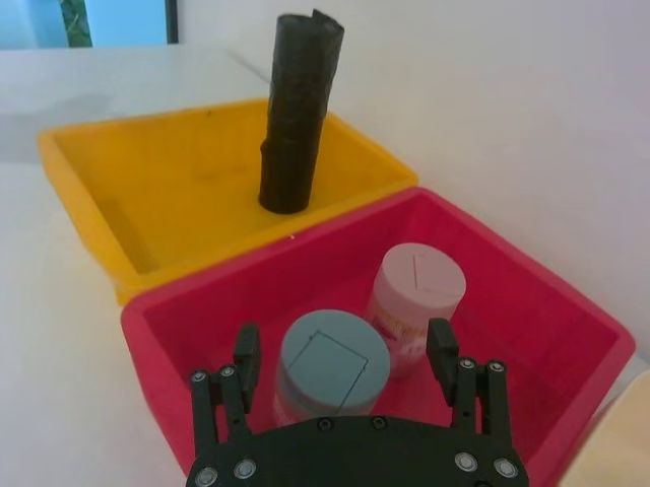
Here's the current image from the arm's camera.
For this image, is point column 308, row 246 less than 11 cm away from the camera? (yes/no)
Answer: No.
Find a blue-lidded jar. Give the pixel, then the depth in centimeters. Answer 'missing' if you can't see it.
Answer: column 333, row 370, 17.2 cm
